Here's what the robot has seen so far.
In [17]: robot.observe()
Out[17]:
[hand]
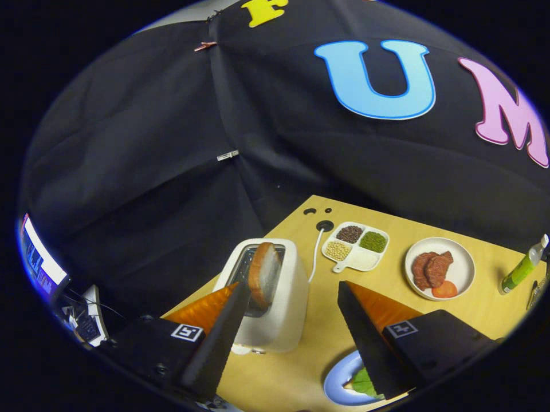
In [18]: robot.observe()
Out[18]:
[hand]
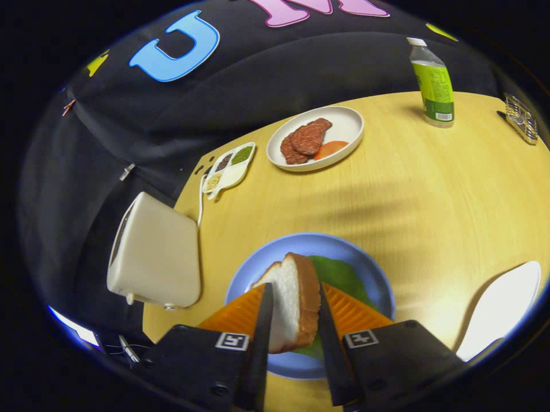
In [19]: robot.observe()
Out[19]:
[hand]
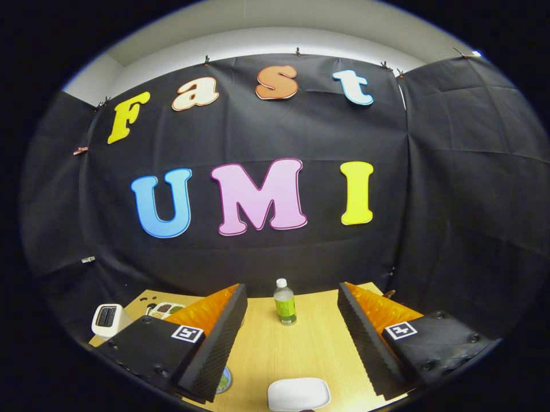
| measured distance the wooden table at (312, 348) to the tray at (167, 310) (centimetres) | 56.1 |
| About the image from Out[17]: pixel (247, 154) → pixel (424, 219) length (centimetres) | 72.4 |
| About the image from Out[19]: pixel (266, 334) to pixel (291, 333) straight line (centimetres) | 8.1 |
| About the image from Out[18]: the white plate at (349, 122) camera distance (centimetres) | 31.8 |
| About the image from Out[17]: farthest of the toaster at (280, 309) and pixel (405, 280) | pixel (405, 280) |
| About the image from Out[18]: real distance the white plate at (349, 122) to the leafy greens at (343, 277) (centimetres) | 32.3 |
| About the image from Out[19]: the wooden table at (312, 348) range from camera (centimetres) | 36.8 |
